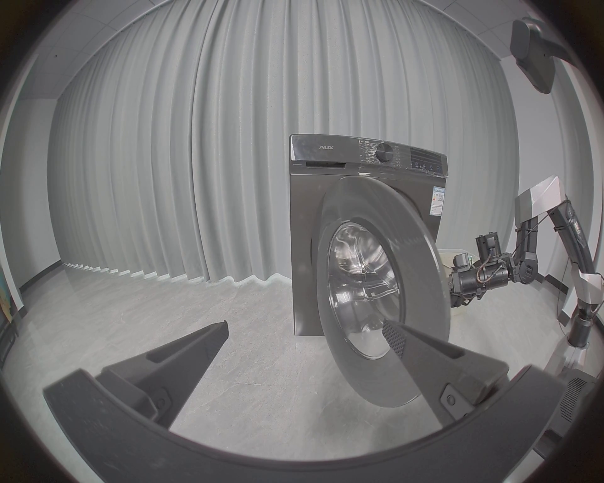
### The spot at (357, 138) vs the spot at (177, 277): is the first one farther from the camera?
no

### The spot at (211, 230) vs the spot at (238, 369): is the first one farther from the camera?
yes

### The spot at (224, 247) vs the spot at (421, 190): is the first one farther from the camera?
yes

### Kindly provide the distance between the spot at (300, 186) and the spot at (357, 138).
23.7 cm

